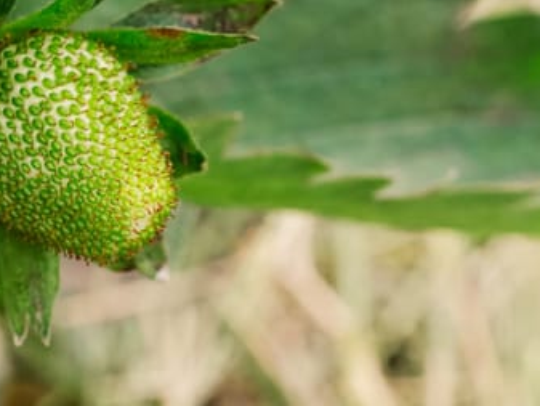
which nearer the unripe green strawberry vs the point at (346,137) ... unripe green strawberry
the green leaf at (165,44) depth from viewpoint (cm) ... 19.1
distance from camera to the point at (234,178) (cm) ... 22.8
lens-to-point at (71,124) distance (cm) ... 18.5
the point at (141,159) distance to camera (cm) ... 18.5
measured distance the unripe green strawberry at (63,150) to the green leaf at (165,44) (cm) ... 1.4
